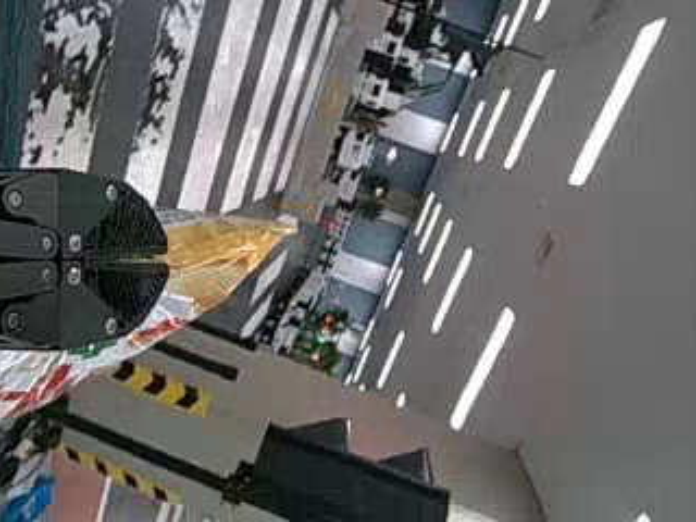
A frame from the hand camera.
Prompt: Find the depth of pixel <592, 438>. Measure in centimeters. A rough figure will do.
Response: Close to 250 cm.

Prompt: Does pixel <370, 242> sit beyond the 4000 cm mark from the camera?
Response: no

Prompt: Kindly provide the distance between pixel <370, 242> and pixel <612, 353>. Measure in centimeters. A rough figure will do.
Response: It's about 1191 cm.

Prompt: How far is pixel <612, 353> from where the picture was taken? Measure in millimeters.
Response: It's 2615 mm away.

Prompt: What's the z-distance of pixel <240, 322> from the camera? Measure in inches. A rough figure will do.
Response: It's 266 in away.

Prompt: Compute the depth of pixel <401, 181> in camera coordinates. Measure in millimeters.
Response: 13948 mm, roughly.

